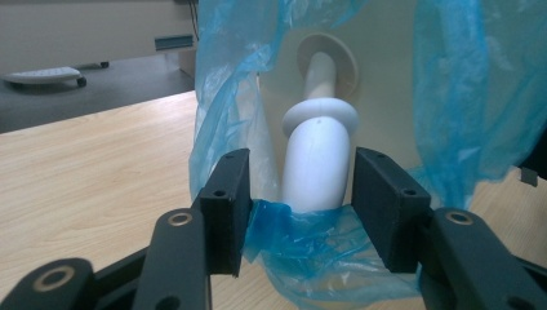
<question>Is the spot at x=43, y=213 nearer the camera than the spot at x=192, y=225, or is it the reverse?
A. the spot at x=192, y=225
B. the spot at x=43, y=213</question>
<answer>A.</answer>
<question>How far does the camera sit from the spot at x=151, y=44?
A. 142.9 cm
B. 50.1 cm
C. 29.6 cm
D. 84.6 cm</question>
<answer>A.</answer>
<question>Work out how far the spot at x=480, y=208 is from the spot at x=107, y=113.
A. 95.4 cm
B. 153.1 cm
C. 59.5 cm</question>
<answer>C.</answer>
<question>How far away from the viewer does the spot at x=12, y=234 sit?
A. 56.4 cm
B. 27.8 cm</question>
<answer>B.</answer>
